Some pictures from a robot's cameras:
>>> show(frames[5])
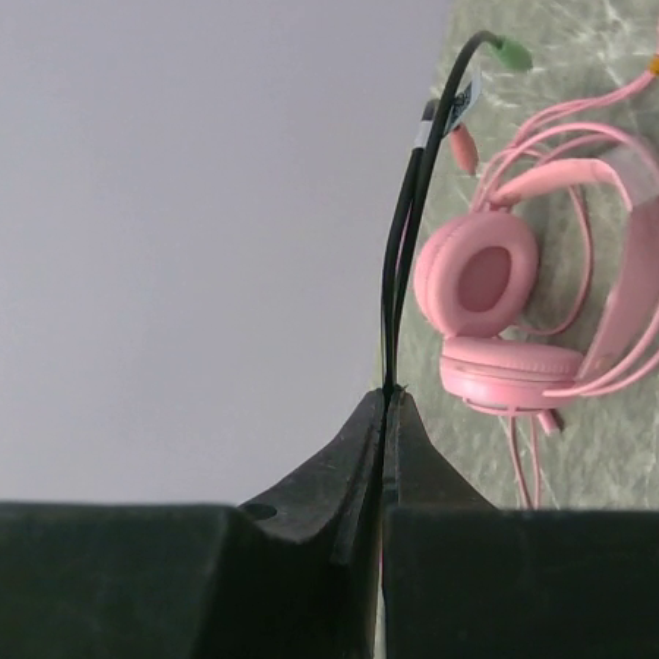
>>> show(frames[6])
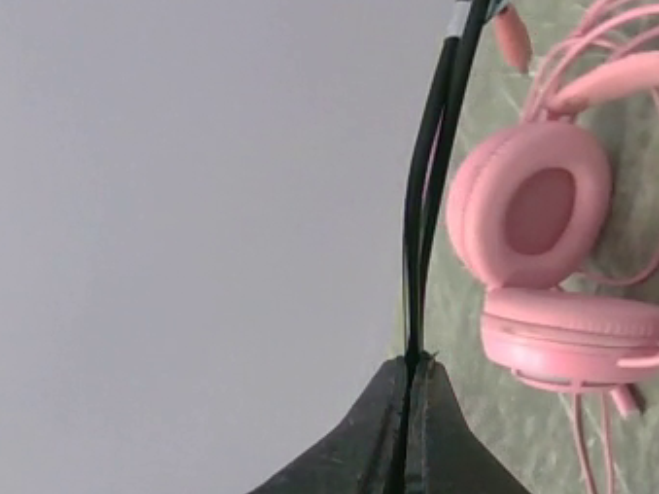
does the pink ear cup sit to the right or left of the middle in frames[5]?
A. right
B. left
A
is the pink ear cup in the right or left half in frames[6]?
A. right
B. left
A
